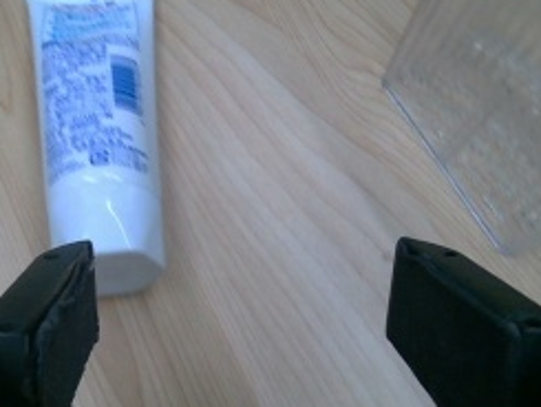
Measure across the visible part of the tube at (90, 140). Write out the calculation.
True span ~ 4.0 cm
Opposite edges: (42, 143), (155, 136)
Span in pixels = sqrt((155 - 42)**2 + (143 - 136)**2) = 113 px
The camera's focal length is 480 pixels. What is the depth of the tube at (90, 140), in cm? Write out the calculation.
Distance from the camera = focal length * true span / span in pixels = 480 * 4.0 / 113 = 17.0 cm
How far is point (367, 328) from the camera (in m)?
0.181
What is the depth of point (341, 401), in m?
0.171
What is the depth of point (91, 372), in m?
0.170
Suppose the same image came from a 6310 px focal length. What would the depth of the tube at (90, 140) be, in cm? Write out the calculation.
Distance from the camera = focal length * true span / span in pixels = 6310 * 4.0 / 113 = 223.4 cm
